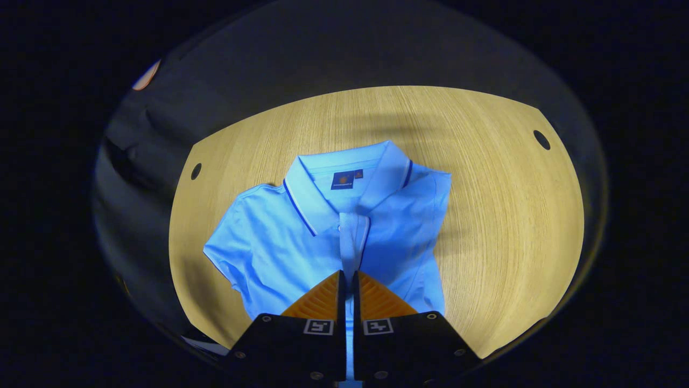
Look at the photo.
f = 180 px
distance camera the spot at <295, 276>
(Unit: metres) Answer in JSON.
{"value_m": 0.192}

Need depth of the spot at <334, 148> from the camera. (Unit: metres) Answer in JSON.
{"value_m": 0.242}

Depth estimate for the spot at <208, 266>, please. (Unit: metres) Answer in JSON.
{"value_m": 0.238}

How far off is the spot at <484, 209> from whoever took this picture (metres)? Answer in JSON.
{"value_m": 0.163}

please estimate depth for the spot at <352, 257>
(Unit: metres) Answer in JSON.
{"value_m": 0.151}

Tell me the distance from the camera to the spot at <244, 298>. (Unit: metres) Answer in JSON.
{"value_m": 0.191}

